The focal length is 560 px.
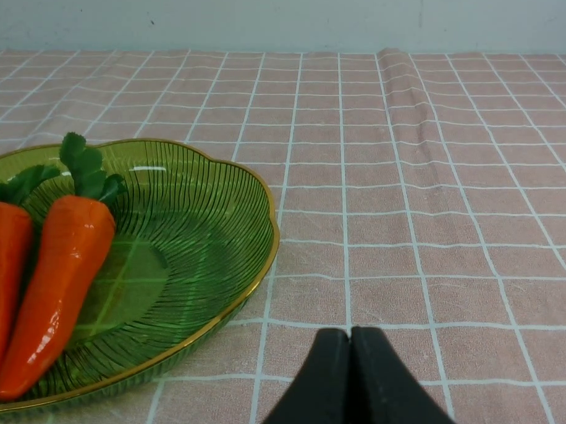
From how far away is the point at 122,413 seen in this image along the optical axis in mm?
265

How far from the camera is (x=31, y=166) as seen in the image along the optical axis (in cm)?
39.4

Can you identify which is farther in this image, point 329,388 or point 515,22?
point 515,22

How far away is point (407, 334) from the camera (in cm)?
29.6

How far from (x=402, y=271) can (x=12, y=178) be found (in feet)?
0.859

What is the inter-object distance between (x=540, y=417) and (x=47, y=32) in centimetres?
67.5

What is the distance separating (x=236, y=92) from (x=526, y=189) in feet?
0.998

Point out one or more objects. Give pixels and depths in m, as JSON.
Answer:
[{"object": "green plate", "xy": [221, 226], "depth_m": 0.374}, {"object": "carrots", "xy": [63, 282], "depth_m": 0.300}]

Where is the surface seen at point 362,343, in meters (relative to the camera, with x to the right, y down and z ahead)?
(0.015, 0.025, 0.104)

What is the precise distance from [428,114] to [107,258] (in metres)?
0.316

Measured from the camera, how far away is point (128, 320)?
12.35 inches

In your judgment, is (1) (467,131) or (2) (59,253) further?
(1) (467,131)

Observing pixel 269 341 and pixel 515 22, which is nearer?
pixel 269 341

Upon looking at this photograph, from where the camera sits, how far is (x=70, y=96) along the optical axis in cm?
59.7

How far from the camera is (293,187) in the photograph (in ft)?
1.391

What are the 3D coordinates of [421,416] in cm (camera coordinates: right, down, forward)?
(2.0, 2.9, 7.9)

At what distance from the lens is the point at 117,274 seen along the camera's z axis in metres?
0.348

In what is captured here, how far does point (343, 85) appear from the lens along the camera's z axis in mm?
586
